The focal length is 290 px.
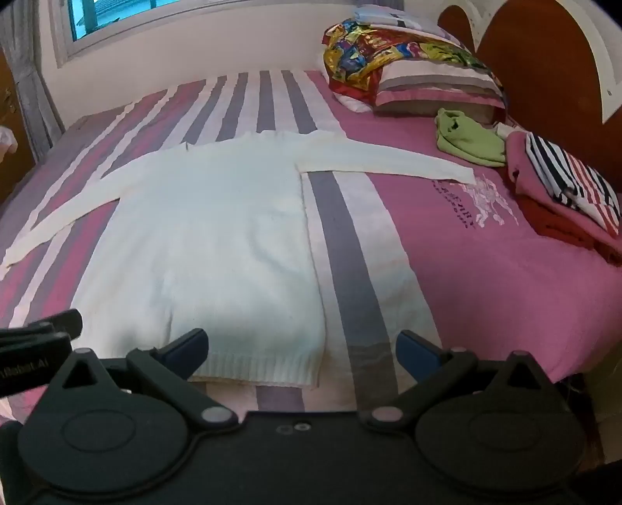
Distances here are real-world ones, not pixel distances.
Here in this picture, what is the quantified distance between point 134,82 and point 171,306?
139.2 cm

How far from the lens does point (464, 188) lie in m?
0.509

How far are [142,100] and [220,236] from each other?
119.1cm

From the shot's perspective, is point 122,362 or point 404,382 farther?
point 404,382

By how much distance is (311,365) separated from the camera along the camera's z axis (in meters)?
0.284

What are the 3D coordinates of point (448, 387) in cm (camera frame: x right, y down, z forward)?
(3.9, 3.3, 6.4)

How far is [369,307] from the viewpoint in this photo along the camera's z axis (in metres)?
0.331

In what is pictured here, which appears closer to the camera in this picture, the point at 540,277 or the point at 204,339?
the point at 204,339

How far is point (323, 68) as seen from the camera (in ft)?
3.151

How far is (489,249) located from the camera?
39.3 cm

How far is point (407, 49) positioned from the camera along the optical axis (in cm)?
57.8

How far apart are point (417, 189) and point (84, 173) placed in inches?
33.54

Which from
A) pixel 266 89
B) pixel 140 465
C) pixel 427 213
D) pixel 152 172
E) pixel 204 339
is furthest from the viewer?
pixel 266 89

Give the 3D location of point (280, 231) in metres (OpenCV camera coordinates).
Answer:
(-0.033, -0.046, 0.415)

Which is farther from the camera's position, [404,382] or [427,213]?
[427,213]

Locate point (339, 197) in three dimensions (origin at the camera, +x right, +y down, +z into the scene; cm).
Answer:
(6.0, -10.9, 47.1)

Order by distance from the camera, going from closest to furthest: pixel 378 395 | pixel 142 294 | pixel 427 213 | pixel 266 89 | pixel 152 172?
pixel 378 395 < pixel 142 294 < pixel 427 213 < pixel 152 172 < pixel 266 89

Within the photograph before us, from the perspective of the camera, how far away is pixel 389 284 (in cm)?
35.3

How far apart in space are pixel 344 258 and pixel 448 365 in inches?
12.19

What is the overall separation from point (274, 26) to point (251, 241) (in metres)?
1.239

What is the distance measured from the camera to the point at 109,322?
0.309 metres

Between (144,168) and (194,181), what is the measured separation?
0.167m

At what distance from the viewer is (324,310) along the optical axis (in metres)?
0.330
